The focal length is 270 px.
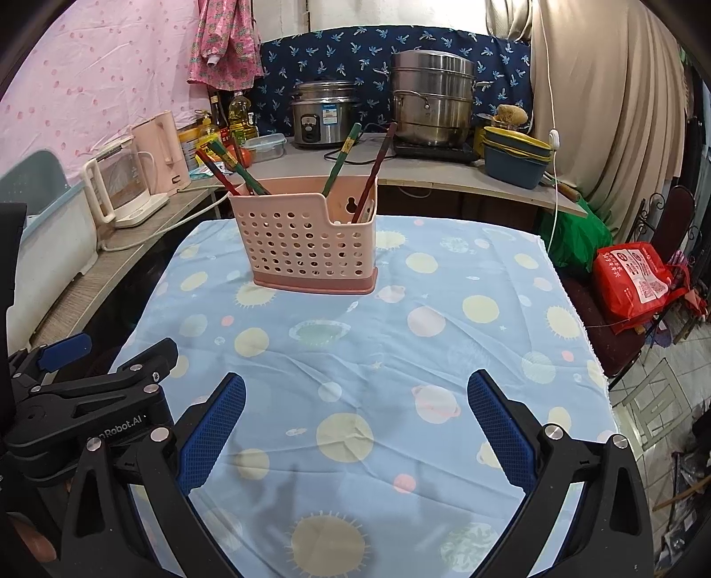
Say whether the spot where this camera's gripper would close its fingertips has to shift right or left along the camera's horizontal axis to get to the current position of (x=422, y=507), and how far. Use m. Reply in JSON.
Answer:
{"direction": "right", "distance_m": 0.053}

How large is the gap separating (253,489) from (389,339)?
0.712 feet

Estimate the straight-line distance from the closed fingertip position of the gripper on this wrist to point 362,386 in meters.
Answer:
0.150

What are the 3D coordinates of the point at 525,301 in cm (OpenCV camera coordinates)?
(24.3, 0.3, 34.5)

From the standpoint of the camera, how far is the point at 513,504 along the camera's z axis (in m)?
0.164

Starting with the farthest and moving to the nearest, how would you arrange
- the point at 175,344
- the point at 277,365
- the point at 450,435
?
the point at 277,365 > the point at 450,435 > the point at 175,344

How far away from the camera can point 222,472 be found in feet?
0.656

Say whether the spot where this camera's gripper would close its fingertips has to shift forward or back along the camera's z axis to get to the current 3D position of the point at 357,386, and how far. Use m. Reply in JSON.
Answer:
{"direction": "forward", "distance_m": 0.140}

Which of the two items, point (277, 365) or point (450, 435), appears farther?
point (277, 365)

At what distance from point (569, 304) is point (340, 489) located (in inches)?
16.12

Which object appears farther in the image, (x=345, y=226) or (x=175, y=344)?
(x=345, y=226)

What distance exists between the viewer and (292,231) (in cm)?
31.8

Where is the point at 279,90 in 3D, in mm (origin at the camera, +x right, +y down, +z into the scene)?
(-349, -933, 933)

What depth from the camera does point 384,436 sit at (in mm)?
230

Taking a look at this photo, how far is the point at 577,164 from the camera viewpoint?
0.770 metres

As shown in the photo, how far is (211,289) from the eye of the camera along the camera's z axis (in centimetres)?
39.3

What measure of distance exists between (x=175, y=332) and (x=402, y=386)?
0.314 meters

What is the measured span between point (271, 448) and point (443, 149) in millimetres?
859

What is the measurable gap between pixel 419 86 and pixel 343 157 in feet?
1.909

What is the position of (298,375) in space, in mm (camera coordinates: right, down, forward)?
(-63, 82, 283)

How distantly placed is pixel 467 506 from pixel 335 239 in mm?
312

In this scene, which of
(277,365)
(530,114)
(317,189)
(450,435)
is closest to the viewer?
(450,435)

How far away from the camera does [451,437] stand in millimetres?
223

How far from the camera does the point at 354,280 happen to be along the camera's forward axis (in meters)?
0.362

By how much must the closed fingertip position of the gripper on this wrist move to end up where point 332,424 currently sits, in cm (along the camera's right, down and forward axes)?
(-2.5, 8.2, 11.2)

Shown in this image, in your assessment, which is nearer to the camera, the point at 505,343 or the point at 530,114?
the point at 505,343

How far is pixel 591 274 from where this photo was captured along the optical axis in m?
0.706
